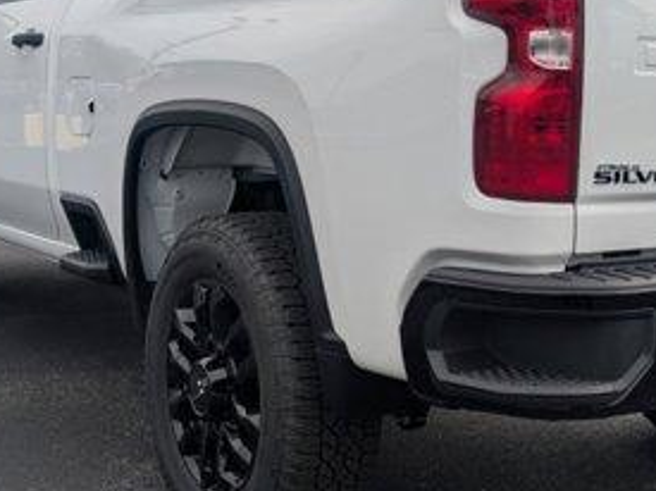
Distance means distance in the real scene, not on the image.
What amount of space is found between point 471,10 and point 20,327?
4126 millimetres

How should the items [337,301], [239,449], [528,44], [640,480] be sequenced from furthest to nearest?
[640,480], [239,449], [337,301], [528,44]

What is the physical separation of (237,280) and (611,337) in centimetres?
103

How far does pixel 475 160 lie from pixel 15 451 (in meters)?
2.38

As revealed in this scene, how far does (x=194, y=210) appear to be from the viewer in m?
3.59

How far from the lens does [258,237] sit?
9.43ft

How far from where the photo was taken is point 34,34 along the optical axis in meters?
4.10

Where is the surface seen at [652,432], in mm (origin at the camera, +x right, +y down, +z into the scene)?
(1145, 663, 4058)

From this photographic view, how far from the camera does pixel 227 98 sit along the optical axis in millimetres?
2890

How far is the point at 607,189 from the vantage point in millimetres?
2208

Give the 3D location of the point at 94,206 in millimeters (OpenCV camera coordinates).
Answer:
(-724, -127, 3745)

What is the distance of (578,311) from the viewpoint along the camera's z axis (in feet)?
6.92

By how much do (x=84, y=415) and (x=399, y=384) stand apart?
2084mm

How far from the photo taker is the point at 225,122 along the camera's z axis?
2.90 m

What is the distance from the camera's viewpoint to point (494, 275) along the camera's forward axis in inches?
85.7

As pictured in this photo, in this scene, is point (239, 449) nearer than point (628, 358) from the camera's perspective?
No

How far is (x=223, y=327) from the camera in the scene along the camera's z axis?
3.05m

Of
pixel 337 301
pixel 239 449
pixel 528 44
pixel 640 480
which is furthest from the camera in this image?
pixel 640 480

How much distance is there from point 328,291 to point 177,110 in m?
0.81

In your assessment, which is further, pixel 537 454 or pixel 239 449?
pixel 537 454

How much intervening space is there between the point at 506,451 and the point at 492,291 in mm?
1873

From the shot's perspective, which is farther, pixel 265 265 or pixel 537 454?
pixel 537 454

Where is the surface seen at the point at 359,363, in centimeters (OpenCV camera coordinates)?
(7, 25, 251)
